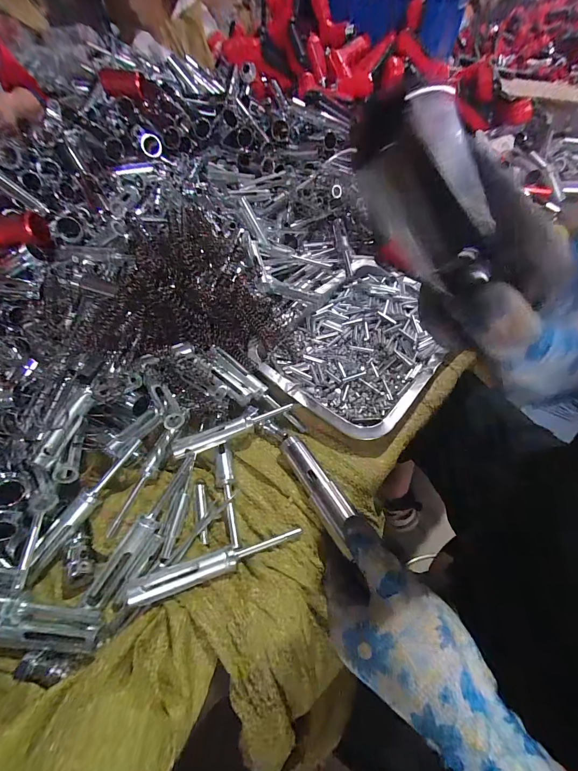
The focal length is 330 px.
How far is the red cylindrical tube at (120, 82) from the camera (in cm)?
51.6
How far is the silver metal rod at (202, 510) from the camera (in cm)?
27.9
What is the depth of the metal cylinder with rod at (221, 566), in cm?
24.8
